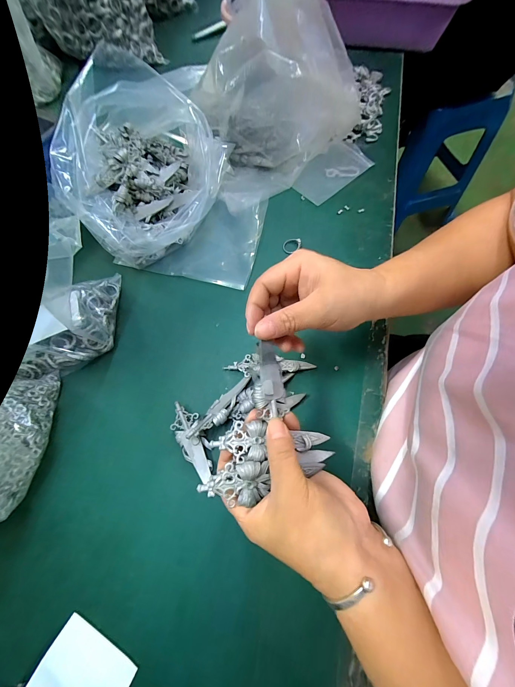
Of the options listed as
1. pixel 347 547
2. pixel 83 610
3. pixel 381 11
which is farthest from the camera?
pixel 381 11

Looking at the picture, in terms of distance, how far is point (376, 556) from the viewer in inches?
6.73

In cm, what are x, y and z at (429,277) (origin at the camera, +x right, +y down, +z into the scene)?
(15.1, -5.8, 23.9)

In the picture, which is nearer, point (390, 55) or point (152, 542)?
point (152, 542)

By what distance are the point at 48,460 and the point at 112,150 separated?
14.49 inches

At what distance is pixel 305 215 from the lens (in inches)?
15.86

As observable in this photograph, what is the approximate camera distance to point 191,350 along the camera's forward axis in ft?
1.110

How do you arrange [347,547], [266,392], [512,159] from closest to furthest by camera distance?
[347,547]
[266,392]
[512,159]

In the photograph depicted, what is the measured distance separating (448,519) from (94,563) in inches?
12.02

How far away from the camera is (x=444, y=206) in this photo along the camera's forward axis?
115.5cm

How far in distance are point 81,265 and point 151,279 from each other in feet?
0.308

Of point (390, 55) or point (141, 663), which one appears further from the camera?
point (390, 55)

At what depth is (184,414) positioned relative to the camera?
29.5 cm

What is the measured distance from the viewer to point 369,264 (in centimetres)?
36.7

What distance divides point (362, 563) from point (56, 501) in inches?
11.72

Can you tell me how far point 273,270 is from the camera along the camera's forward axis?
218 millimetres

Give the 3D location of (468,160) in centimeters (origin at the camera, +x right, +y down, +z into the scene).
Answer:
(79.7, -69.2, 103.1)

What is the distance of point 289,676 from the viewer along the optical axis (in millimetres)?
233

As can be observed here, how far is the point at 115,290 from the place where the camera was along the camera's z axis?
1.207 ft

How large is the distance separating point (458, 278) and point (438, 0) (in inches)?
20.91

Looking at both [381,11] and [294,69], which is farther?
[381,11]

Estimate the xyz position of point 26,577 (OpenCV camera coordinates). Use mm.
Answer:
(-220, 224, 261)

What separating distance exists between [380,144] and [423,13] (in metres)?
0.234
